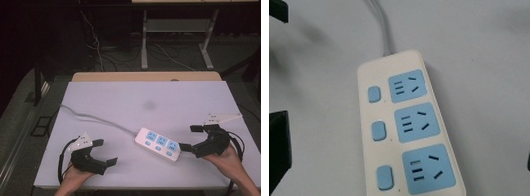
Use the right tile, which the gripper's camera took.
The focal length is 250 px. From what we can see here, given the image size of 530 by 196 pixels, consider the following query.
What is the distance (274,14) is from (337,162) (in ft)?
0.686

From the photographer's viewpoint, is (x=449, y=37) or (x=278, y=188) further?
(x=449, y=37)

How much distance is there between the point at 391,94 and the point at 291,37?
24.8cm

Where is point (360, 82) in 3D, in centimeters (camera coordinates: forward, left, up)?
(25.5, 4.0, 1.6)

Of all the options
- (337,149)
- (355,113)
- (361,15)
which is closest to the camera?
(337,149)

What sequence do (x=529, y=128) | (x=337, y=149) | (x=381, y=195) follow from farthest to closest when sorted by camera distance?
(x=337, y=149) > (x=529, y=128) > (x=381, y=195)

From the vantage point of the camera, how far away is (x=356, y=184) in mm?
219

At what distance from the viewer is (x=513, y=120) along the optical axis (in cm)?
22.7

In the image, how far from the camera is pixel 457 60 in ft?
0.934

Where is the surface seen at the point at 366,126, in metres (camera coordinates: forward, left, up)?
(0.221, 0.030, -0.025)

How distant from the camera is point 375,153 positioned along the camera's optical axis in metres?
0.202

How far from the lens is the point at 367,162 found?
0.199m

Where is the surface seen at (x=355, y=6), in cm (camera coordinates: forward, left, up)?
(40.6, 7.4, 15.1)

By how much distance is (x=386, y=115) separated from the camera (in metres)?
0.222

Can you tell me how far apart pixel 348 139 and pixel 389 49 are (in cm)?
13.1

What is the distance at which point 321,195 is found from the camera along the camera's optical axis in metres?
0.219

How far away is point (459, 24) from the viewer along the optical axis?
32.2cm

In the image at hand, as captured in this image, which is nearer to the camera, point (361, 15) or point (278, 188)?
point (278, 188)

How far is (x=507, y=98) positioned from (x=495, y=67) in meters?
0.042

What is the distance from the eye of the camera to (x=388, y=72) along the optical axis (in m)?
0.255

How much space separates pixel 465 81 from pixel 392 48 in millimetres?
107

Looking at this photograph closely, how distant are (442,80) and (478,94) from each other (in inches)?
1.59

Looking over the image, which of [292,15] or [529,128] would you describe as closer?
[529,128]
